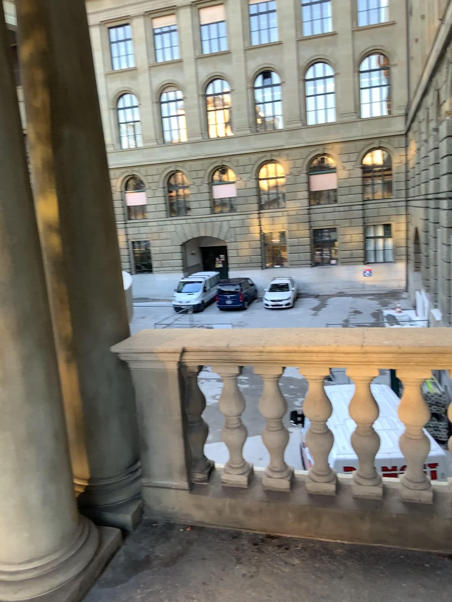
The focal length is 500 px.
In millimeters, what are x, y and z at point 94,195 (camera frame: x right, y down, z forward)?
(-675, -512, 2572)

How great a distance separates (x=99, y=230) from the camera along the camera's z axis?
2.61 metres

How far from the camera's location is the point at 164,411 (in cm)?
260

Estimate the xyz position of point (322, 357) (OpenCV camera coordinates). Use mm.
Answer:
(455, 294, 2326)

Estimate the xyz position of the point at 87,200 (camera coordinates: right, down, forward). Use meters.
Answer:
(-0.71, -0.49, 2.56)

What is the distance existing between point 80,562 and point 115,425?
28.4 inches

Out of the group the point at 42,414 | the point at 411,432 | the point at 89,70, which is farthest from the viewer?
the point at 89,70

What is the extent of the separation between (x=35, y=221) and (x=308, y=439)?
5.47 ft

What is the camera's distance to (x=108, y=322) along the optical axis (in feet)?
8.79

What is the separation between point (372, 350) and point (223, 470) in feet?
3.40

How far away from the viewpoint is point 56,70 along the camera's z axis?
8.05ft

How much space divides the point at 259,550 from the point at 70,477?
3.18 feet

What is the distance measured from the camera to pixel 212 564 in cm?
234

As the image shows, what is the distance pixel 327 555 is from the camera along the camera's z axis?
2354mm

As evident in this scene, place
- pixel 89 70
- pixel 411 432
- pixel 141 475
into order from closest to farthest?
pixel 411 432, pixel 89 70, pixel 141 475

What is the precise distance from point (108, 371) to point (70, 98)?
4.66 feet

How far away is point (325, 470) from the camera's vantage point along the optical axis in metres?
2.54

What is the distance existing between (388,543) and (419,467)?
0.39 metres

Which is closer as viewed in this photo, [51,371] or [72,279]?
[51,371]

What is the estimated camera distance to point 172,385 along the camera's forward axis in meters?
2.56

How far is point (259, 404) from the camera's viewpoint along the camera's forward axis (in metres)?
2.55

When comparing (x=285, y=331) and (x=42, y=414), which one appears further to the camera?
(x=285, y=331)

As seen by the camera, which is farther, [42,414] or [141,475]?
[141,475]
